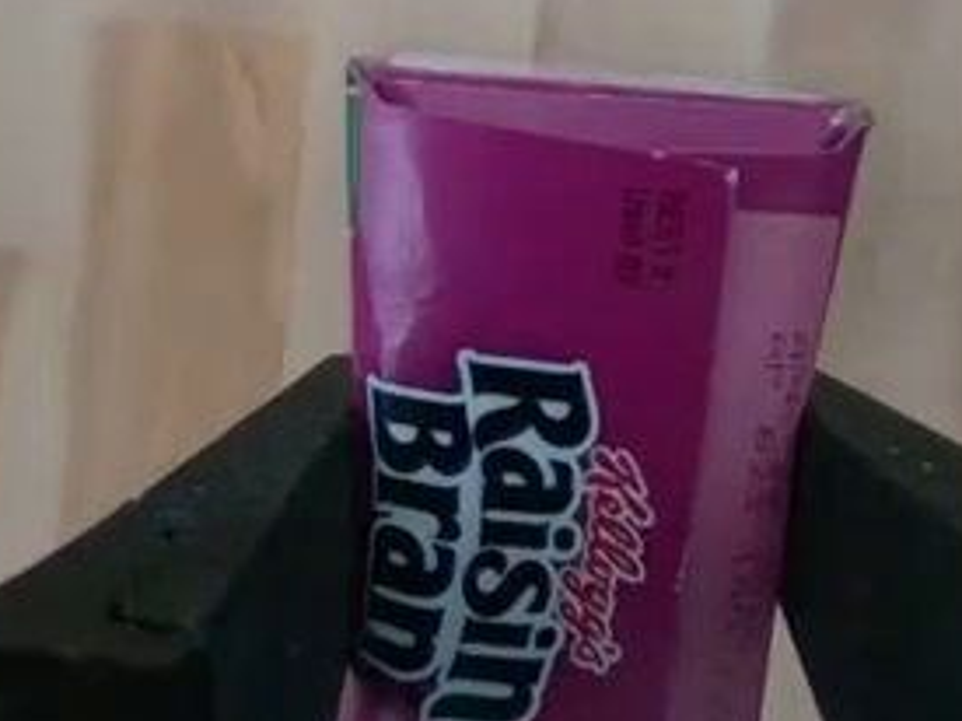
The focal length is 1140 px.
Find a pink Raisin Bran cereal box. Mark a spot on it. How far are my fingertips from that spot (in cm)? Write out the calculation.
Where the fingertips would meet: at (566, 405), depth ~ 11.0 cm
Pink Raisin Bran cereal box: at (596, 218), depth ~ 8.7 cm
Forward = object depth - fingertip depth = 8.7 - 11.0 = -2.3 cm
Right of the fingertips ~ 0.0 cm
Down from the fingertips ~ -1.8 cm
Distance = sqrt(forward**2 + right**2 + down**2) = sqrt((-2.3)**2 + 0.0**2 + (-1.8)**2) = 2.9 cm
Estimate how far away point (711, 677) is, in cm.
9.4
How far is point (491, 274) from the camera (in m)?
0.09
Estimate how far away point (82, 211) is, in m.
0.22
